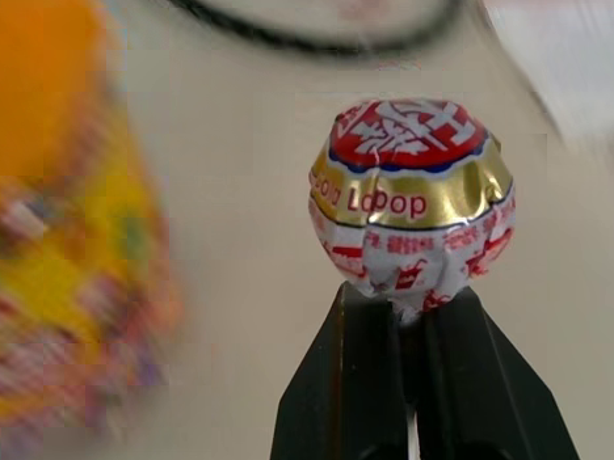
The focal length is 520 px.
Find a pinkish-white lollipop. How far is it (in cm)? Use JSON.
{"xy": [411, 206], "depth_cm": 6.7}
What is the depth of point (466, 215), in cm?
6.8
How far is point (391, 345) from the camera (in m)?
0.070
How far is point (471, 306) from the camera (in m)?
0.076
